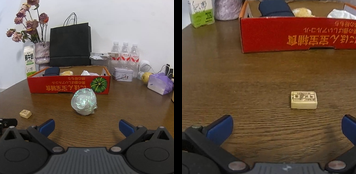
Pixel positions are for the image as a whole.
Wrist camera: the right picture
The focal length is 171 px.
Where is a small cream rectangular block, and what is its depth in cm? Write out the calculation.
Pixel: (303, 100)
Edge pixels: (290, 100), (317, 100)
Span in pixels = 317 - 290 = 27 px
Real span: about 3.2 cm
Distance from the camera = focal length * real span / span in pixels = 171 * 3.2 / 27 = 20.3 cm
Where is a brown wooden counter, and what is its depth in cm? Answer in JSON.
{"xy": [197, 81], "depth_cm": 24.4}
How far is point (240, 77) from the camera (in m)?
0.259
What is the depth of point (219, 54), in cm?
32.3
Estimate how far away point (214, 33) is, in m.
0.426
